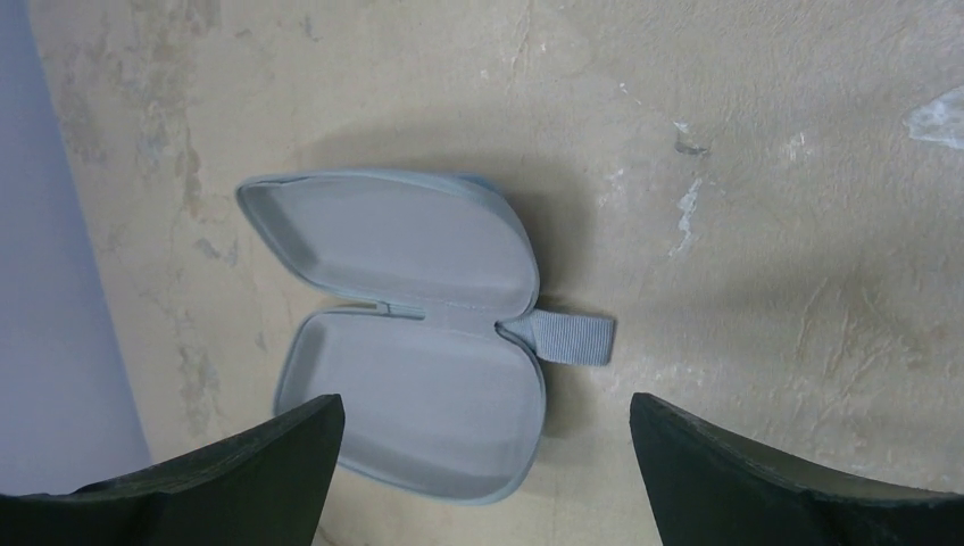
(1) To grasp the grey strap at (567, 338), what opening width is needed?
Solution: 2.2 cm
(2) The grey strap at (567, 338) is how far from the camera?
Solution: 21.6 cm
